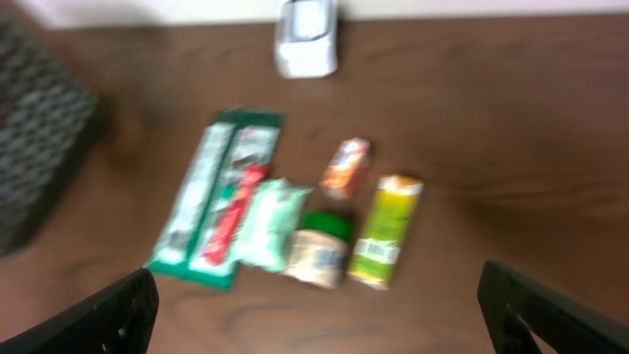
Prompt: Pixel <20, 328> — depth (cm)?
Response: 49.5

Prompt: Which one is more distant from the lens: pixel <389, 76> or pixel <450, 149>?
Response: pixel <389, 76>

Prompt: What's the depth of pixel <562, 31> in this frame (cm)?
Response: 49.7

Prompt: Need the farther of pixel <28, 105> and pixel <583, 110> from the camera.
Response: pixel <28, 105>

